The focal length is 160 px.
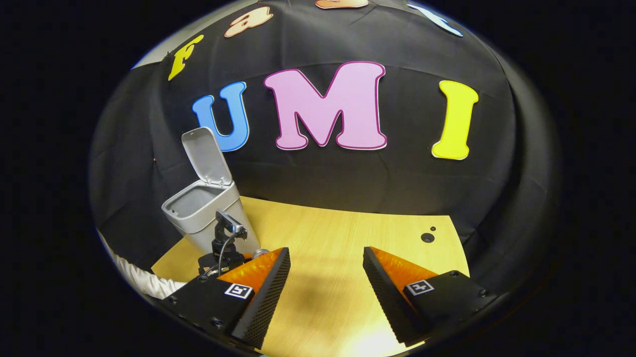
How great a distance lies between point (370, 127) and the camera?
461 mm

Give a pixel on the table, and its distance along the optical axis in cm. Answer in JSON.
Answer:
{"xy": [337, 233], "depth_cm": 56.9}

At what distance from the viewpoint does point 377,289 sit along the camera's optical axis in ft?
0.290

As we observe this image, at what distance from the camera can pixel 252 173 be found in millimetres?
724

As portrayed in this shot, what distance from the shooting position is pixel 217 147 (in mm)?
373

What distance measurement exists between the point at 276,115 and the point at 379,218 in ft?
2.026

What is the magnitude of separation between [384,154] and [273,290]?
0.520 metres

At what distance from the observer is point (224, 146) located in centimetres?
67.8

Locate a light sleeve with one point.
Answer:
(142, 281)

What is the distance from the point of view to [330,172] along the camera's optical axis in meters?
0.599

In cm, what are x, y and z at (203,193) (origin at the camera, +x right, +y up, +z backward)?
(-45.3, -6.5, -51.2)

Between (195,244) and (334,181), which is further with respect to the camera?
(334,181)

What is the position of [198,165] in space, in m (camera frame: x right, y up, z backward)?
(-0.434, 0.056, -0.465)

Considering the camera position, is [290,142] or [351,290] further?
[290,142]

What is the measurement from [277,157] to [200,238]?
44.6 cm

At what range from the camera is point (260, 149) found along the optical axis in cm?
63.0

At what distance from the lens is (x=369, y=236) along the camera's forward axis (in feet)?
1.761

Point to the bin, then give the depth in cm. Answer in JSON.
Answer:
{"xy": [207, 210], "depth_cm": 32.8}

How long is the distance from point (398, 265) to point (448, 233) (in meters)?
0.611

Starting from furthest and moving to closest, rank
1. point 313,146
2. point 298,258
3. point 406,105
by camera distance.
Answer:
point 313,146, point 298,258, point 406,105
